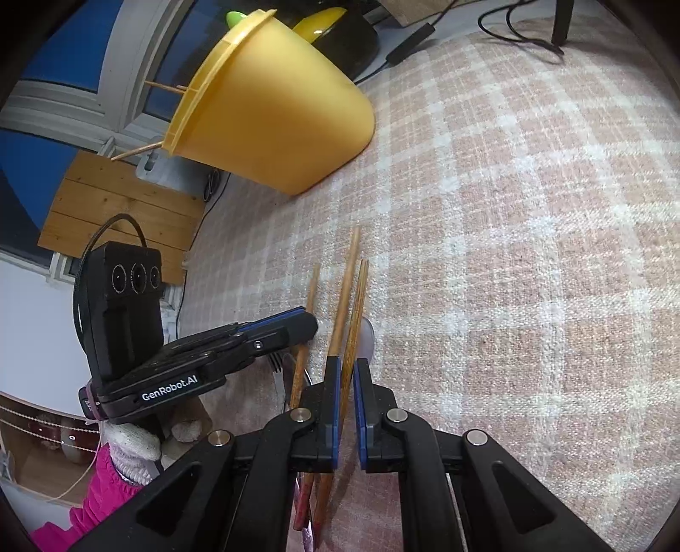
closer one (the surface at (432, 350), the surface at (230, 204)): The surface at (432, 350).
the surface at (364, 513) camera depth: 12.0 cm.
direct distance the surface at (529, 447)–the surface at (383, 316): 10.6 cm.
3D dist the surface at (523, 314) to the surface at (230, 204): 45.7 cm.
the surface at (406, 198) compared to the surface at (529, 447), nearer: The surface at (529, 447).
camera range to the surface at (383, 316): 14.9 cm.
